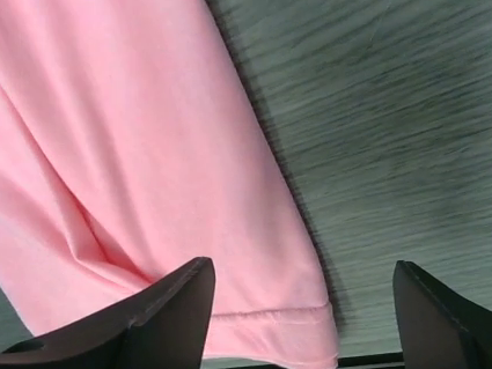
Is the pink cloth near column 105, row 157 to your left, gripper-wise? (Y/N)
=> Y
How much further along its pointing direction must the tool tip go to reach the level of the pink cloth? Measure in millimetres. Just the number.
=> 60
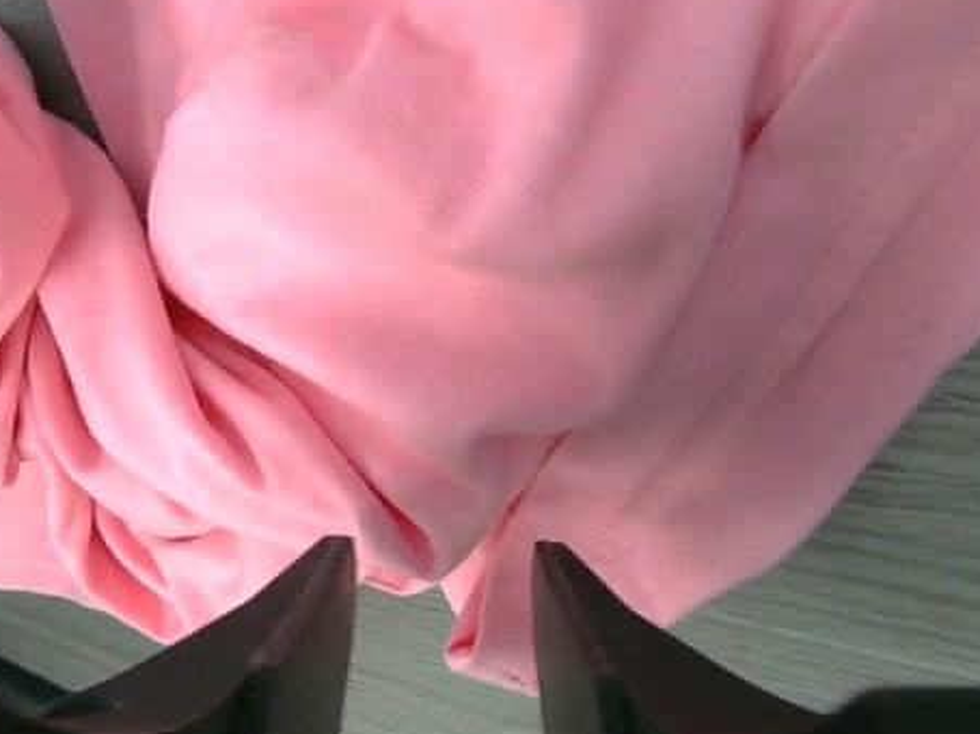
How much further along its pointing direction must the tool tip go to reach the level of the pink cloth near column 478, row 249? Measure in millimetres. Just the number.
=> 24
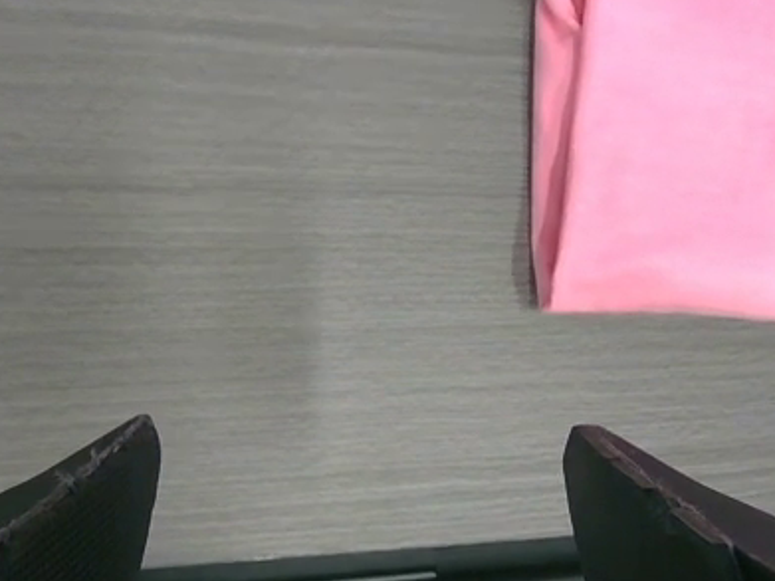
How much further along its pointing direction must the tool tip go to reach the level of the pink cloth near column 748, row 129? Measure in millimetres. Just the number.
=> 224
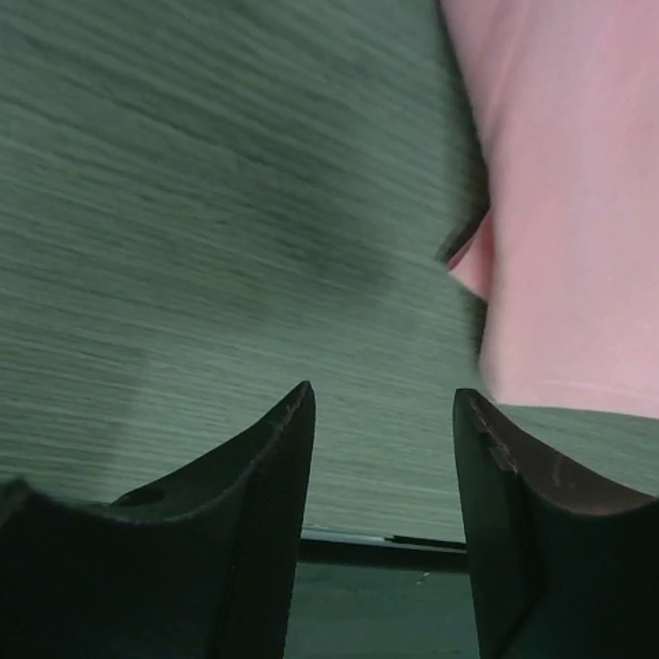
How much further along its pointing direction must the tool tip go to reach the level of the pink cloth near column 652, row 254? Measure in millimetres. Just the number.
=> 65
